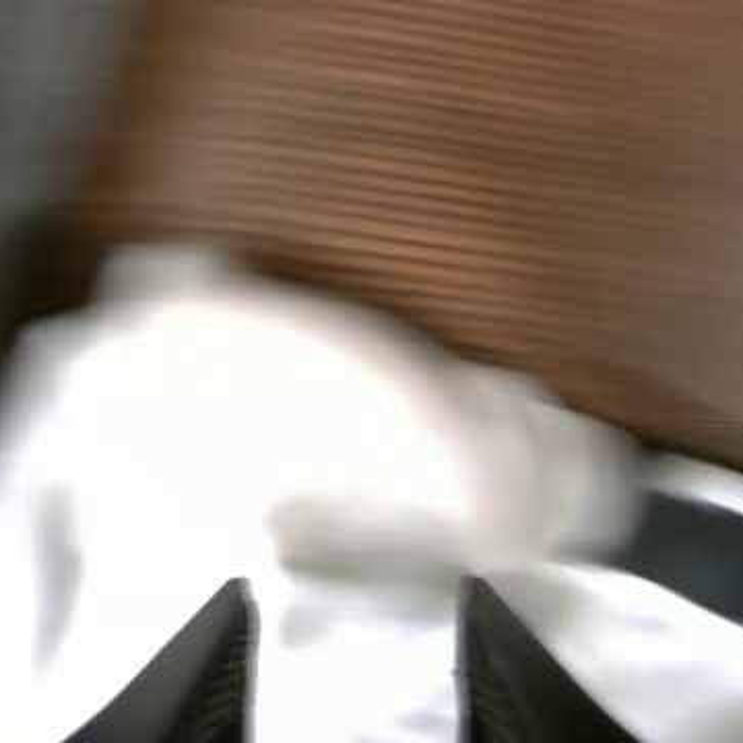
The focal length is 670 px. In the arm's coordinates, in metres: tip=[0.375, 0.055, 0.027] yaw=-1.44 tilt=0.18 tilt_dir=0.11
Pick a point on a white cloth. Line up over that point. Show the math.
White cloth: at (244, 434)
Where the gripper would land: (357, 505)
Offset right in the picture ≈ -0.020 m
Offset up in the picture ≈ 0.015 m
Picture right, in the arm's axes = (cos(yaw), sin(yaw)) = (cos(-1.44), sin(-1.44)) = (0.130, -0.991)
Picture up, in the arm's axes = (-sin(yaw), cos(yaw)) = (0.991, 0.130)
Move = offset right × picture right + offset up × picture up = -0.020 × (0.130, -0.991) + 0.015 × (0.991, 0.130) = (0.012, 0.022) m
New position = tip + move = (0.375, 0.055) + (0.012, 0.022) = (0.387, 0.077) m
Distance to move = √(0.012² + 0.022²) = 0.025 m
Lined up already (within 0.02 m)? 0.025 ≥ 0.02, so no
